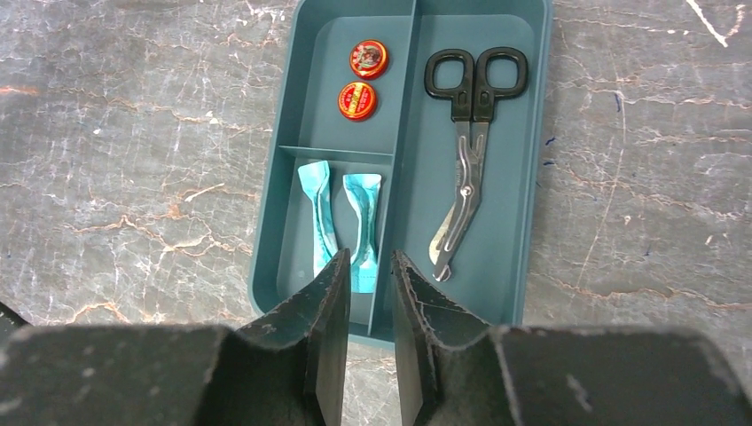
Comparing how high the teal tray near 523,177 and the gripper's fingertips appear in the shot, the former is higher.
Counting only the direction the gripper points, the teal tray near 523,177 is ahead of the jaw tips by 0.070 m.
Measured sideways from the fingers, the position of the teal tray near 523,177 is 0.085 m to the right.
